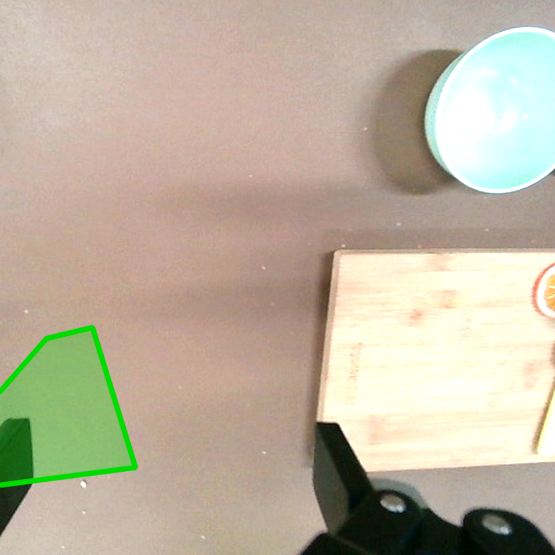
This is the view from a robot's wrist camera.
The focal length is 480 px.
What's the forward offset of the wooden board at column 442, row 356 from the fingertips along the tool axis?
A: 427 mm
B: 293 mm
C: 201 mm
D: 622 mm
B
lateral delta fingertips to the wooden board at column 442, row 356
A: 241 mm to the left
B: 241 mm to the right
B
